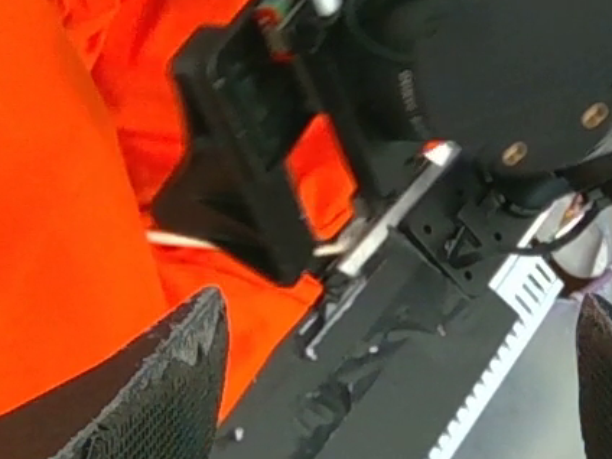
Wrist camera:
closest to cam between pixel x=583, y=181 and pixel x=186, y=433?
Closer: pixel x=186, y=433
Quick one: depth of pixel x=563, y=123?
About 21.7 cm.
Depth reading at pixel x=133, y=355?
Estimated at 11.7 cm.
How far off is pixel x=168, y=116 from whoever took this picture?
The depth is 50.2 cm.
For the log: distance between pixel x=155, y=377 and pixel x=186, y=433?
Roughly 1.7 cm.
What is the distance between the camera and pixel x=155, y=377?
It's 10.8 cm away.
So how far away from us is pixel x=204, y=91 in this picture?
About 29.1 cm.
